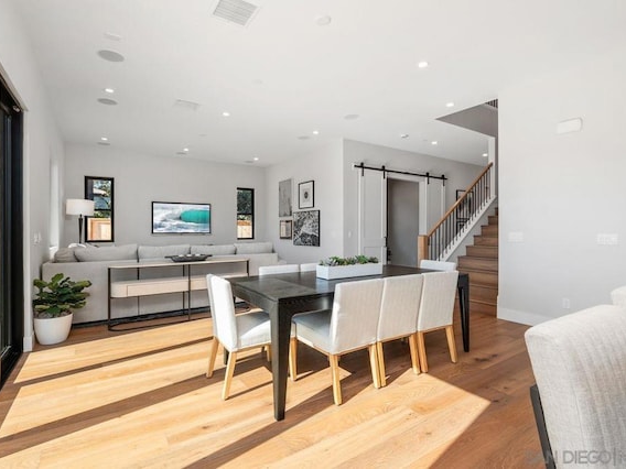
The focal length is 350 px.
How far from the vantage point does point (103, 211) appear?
23.4ft

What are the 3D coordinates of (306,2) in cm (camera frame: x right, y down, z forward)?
(-5, -181, 270)

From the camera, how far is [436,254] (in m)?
6.38

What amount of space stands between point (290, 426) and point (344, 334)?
2.07ft

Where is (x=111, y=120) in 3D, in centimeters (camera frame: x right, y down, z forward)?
(-317, -180, 537)

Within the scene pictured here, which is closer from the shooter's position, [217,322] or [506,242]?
[217,322]

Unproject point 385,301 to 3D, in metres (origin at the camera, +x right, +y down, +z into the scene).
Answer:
(0.50, 0.46, 2.41)

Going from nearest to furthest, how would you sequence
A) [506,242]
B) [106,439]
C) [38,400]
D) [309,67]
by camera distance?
[106,439]
[38,400]
[309,67]
[506,242]

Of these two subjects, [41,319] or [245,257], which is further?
[245,257]

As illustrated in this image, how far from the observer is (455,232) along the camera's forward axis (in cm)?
672

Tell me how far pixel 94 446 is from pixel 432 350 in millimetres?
2732

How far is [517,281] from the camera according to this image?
4.34m

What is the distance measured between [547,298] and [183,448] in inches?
161

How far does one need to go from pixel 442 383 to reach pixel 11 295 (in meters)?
3.71

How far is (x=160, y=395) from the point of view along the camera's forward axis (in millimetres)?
2393

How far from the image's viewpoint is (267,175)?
29.6 ft

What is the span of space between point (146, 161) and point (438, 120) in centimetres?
603

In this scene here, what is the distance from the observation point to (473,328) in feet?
13.3

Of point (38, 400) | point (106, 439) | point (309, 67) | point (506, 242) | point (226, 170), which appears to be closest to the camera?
point (106, 439)

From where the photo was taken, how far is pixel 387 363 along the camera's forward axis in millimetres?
2974

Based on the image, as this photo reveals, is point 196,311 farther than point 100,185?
No

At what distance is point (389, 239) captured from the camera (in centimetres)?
881

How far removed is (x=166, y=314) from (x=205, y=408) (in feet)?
8.86
